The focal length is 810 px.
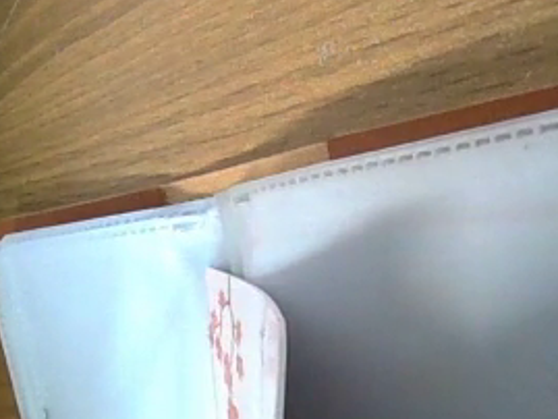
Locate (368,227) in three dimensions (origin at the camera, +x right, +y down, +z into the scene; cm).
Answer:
(1.0, 0.2, 9.5)

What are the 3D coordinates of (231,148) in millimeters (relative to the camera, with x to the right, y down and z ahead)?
(-7, -9, 120)

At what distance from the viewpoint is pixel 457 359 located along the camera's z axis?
0.285ft

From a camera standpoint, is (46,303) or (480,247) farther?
(46,303)

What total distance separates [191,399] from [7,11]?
9.7cm

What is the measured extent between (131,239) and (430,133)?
0.057 metres

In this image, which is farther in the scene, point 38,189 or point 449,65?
point 38,189

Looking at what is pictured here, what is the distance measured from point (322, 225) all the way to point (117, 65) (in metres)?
0.060

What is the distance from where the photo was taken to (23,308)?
152mm

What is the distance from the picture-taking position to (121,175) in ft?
0.471

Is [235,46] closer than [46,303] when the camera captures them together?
Yes

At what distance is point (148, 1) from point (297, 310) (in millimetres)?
60

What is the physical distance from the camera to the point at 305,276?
0.335 feet

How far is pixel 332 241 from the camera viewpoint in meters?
0.099

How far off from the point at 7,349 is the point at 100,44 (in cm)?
6.1

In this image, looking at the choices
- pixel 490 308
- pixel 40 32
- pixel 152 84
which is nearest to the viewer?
pixel 490 308

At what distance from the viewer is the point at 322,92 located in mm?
106

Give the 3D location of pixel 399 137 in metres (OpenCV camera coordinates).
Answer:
(0.014, -0.008, 0.097)

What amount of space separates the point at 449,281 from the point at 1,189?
125 mm

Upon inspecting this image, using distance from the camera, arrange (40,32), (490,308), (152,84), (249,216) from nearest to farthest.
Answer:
(490,308), (249,216), (152,84), (40,32)

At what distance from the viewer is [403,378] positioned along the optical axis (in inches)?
3.63

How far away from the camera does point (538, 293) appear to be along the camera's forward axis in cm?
8.0

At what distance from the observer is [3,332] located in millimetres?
157
